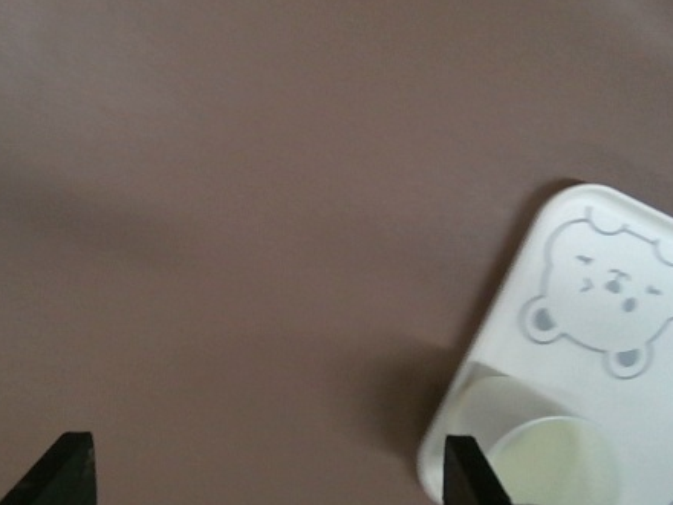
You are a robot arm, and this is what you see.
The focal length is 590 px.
<question>Quick one: depth of the point at (69, 78)?</question>
<answer>Around 32 centimetres.</answer>
<question>Range to the point at (260, 496)?</question>
<answer>Estimated at 38 centimetres.</answer>
<question>How far away from the viewer does the point at (661, 374) sit?</question>
<answer>It's about 39 centimetres away.</answer>
<question>how far away is the point at (358, 389) from the camera in this shot</question>
<answer>Maybe 37 centimetres.</answer>
